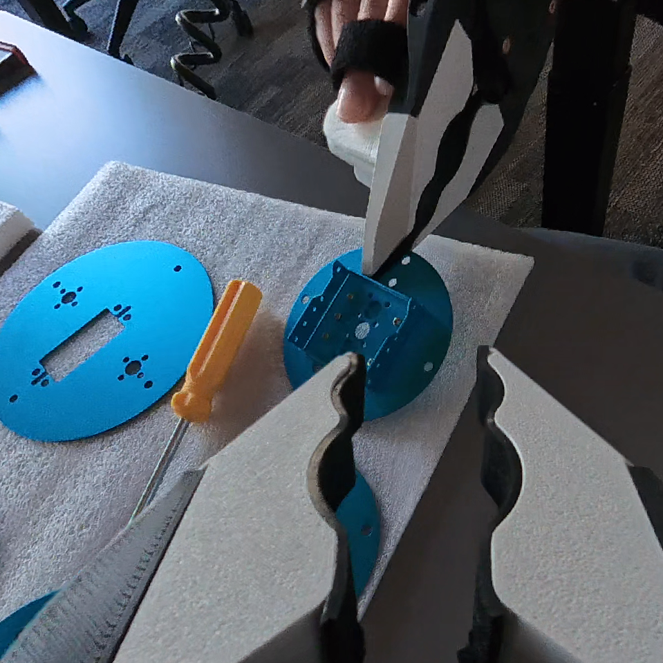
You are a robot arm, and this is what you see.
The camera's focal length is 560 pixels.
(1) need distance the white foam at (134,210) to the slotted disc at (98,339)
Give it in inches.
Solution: About 3.6 in, straight-line.
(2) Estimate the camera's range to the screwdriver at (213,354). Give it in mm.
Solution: 254 mm or so.
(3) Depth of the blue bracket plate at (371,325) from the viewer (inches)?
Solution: 9.5 in from the camera.
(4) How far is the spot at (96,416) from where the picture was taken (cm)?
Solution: About 27.3 cm.
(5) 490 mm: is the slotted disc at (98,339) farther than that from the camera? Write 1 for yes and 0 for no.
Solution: 0
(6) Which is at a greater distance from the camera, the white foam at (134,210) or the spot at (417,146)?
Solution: It would be the white foam at (134,210).
